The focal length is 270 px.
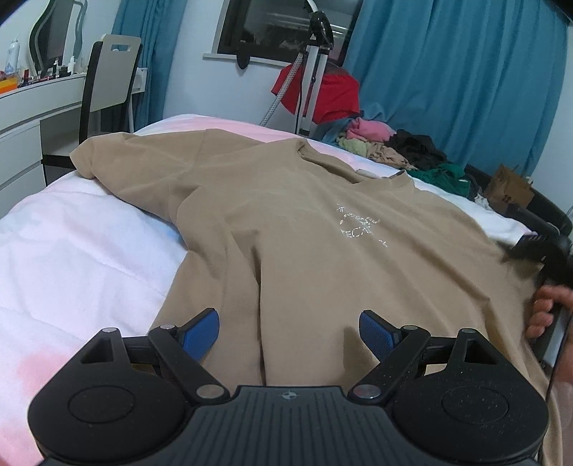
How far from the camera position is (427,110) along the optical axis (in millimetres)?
1260

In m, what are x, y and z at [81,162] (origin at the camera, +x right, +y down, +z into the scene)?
(-0.246, -0.101, 0.230)

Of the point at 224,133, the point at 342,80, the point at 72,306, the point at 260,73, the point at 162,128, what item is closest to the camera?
the point at 72,306

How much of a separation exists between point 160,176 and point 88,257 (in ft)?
0.373

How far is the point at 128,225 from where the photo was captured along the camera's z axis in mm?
195

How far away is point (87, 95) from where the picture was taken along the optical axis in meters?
0.677

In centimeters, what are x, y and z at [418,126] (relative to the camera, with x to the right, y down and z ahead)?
(75.1, -71.9, 132.5)

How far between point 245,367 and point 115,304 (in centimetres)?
8.9

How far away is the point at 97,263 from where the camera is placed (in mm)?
156

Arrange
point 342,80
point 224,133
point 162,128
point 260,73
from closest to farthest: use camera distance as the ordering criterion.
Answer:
point 224,133
point 162,128
point 342,80
point 260,73

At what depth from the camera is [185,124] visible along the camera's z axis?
0.418 metres

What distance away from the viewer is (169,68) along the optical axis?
48.51 inches

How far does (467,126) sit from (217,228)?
5.638 feet

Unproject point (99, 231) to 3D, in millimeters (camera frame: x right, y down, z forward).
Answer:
(-159, -14, 180)

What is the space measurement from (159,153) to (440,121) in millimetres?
1597

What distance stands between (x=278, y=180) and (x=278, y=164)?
0.047 meters

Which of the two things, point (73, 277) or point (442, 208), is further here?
point (442, 208)

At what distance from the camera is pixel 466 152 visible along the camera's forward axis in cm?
131.2

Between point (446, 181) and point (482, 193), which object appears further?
point (482, 193)

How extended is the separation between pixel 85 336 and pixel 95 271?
5.5cm

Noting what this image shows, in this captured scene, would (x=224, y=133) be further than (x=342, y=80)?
No

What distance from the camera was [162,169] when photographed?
245mm

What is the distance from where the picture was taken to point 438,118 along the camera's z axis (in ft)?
4.174
